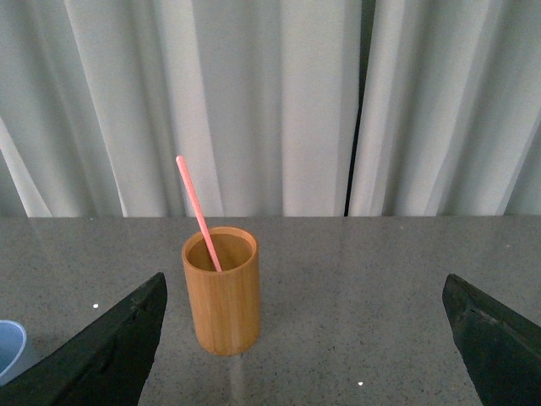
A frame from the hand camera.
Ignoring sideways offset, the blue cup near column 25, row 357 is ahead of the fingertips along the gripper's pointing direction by 10.7 cm.
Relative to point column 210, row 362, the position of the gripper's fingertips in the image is higher.
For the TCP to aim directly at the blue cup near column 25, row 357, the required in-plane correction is 21.9 cm left and 18.6 cm down.
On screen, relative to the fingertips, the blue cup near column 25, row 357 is lower.
